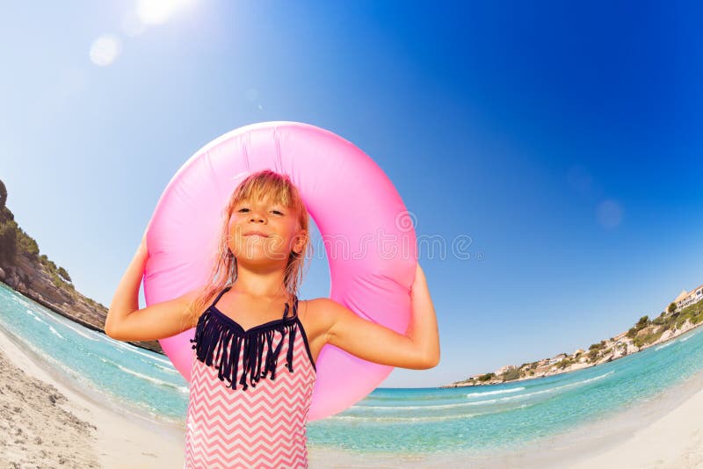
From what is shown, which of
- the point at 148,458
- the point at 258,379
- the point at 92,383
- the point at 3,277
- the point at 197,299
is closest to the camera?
the point at 258,379

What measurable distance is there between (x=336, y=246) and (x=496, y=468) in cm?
1035

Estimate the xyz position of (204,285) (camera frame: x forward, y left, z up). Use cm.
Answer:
(148, 51, -18)

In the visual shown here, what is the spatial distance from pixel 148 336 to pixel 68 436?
6.70 meters

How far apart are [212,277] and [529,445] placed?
40.5ft

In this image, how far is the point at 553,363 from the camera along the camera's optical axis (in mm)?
39938

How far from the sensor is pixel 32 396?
758 cm

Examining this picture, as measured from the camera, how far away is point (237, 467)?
1.15 meters

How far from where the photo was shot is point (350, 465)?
914cm

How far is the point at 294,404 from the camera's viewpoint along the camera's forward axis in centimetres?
121

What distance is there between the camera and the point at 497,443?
12086 mm

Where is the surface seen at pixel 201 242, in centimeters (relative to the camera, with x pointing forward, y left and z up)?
(172, 60, -3)

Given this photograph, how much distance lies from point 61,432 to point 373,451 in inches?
273

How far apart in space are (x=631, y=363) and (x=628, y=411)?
57.0 feet

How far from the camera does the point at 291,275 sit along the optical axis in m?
1.49

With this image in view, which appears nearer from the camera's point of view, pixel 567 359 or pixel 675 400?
pixel 675 400

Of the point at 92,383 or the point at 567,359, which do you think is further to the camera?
the point at 567,359

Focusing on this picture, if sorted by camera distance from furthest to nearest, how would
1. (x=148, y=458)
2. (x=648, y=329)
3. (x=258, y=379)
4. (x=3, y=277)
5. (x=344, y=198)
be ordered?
(x=648, y=329), (x=3, y=277), (x=148, y=458), (x=344, y=198), (x=258, y=379)

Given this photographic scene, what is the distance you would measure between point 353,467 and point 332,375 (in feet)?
28.1

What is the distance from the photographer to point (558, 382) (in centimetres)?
2736

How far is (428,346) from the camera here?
1.34m

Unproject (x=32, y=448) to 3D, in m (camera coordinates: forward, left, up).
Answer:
(5.17, 3.85, -2.58)

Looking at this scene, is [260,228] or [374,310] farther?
[374,310]
